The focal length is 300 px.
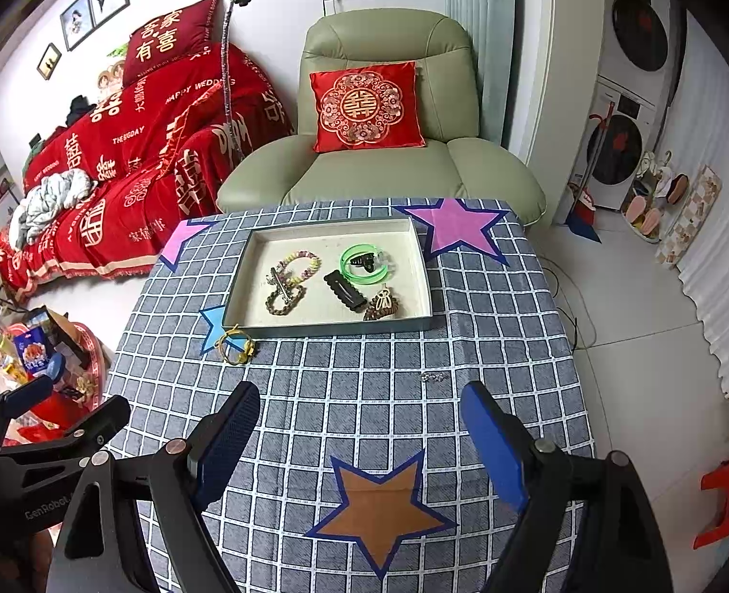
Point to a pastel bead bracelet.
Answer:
(303, 264)

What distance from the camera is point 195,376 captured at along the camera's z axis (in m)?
0.369

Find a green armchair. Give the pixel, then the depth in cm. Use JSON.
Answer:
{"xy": [381, 172], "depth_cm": 84.0}

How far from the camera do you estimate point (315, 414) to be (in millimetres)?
333

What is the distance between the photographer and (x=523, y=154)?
1.036 metres

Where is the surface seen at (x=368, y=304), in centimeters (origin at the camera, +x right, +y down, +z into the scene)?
(0.5, 1.2, 42.6)

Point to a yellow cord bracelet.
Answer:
[235, 347]

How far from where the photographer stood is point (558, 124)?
85.1 cm

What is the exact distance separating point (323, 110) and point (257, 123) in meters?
0.455

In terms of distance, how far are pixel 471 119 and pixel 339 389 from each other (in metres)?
1.192

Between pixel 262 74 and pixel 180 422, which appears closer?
pixel 180 422

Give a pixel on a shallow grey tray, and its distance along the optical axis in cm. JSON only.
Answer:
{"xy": [338, 329], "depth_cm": 38.6}

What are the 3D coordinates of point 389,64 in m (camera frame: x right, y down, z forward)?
(0.102, -0.922, 0.901)

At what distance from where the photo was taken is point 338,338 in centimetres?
39.8

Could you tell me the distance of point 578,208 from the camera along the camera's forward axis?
4.059ft

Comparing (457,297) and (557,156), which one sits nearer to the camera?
(457,297)

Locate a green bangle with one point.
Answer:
(364, 267)

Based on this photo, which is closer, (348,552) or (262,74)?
(348,552)

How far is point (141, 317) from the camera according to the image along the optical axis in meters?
0.437

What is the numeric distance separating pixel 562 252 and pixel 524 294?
1.128 meters

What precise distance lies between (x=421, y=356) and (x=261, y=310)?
244 millimetres

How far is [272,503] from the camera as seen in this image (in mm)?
265

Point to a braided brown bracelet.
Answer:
(283, 301)
